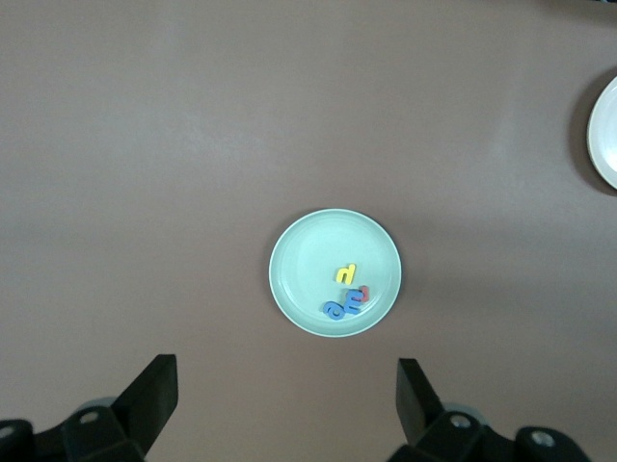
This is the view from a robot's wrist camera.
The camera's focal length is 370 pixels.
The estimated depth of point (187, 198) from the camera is fifty-eight centimetres.
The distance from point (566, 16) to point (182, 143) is fifty-nine centimetres.
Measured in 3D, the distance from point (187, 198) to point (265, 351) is twenty-eight centimetres.
